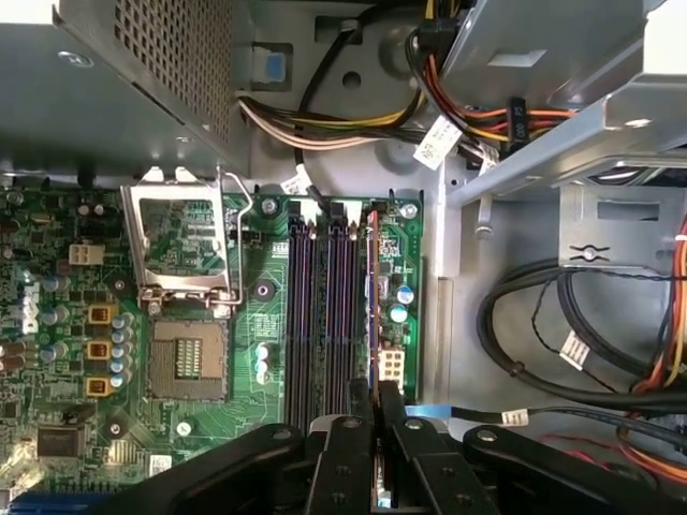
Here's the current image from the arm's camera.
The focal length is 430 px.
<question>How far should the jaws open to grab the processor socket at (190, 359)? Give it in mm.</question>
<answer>About 39 millimeters across.</answer>
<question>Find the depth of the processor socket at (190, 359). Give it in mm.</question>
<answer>Its depth is about 219 millimeters.</answer>
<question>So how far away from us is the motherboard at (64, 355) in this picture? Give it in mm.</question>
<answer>220 millimeters or so.</answer>
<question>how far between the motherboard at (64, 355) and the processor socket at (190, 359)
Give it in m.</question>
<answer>Roughly 0.067 meters.</answer>
